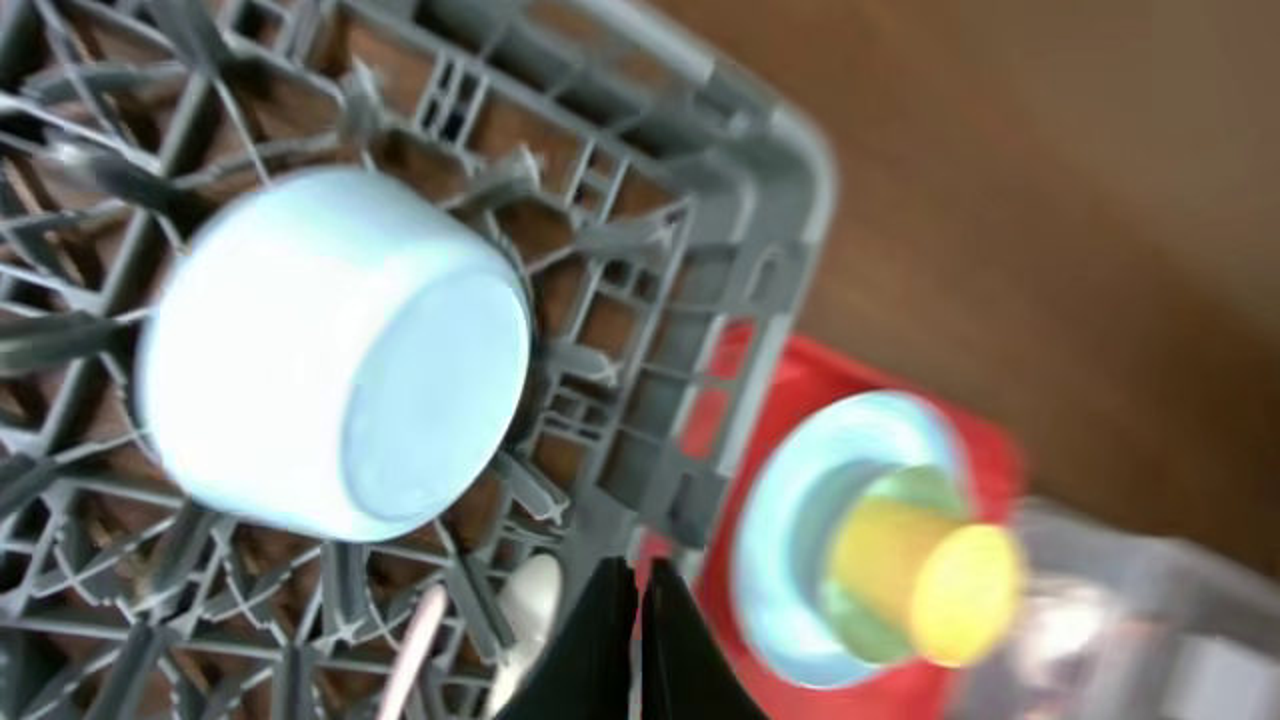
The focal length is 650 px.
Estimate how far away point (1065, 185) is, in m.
0.469
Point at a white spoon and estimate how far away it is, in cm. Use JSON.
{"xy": [525, 599], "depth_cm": 28.7}
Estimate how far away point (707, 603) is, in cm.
36.9
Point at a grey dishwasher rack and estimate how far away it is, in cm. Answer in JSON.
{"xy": [771, 221], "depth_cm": 26.9}
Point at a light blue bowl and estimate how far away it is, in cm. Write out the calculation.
Position in the image: (329, 351)
Edges: (167, 276), (498, 441)
Span in pixels = sqrt((498 - 167)^2 + (441 - 276)^2) = 370 px
Real span ≈ 10.5 cm
Distance from the camera = focal length * real span / span in pixels = 650 * 10.5 / 370 = 18.4 cm
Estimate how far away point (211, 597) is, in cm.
24.9
